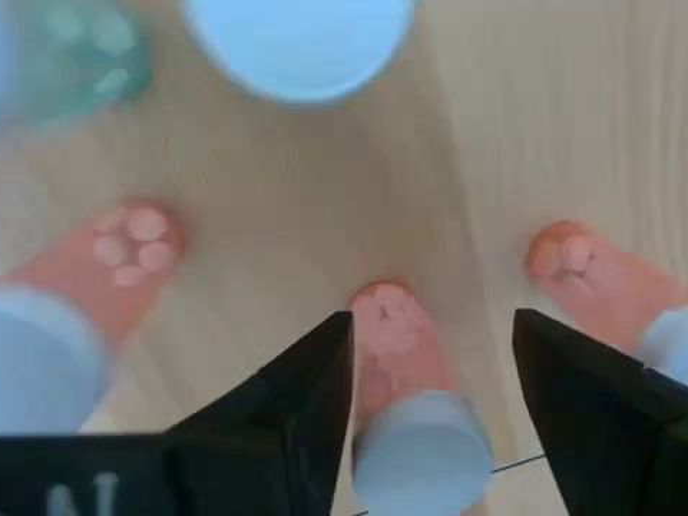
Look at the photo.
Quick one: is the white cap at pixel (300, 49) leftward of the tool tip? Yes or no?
yes
